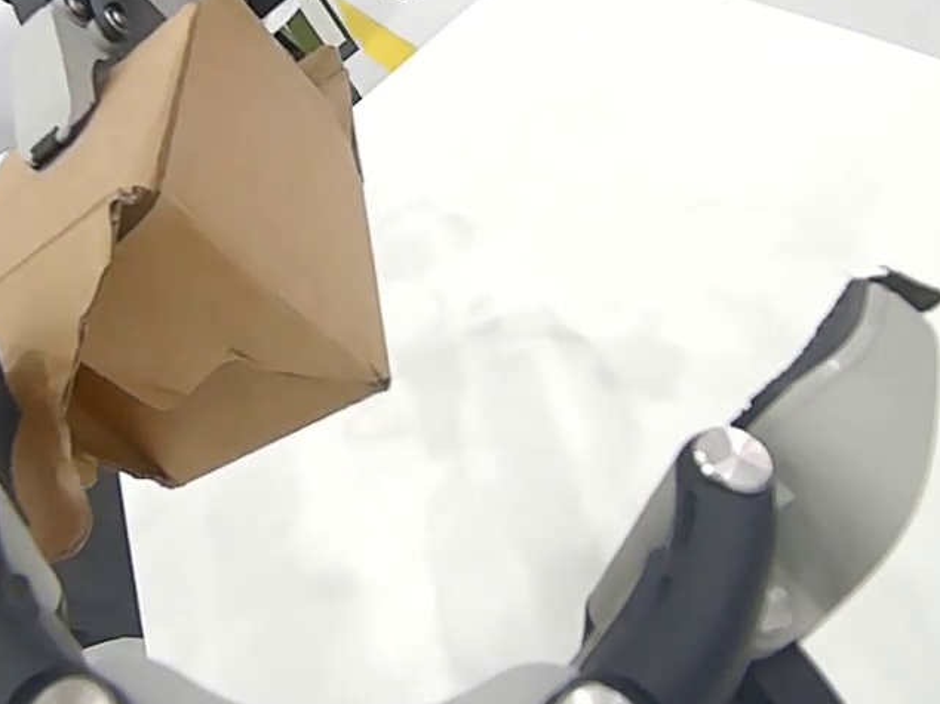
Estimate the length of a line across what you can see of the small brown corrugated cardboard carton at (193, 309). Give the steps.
Real span ~ 9.1 cm
Edge pixels: (91, 114), (264, 444)
Span in the image = sqrt((264 - 91)**2 + (444 - 114)**2) = 373 px
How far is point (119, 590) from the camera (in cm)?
65.9
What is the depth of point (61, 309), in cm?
12.9
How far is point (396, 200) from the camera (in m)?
0.571
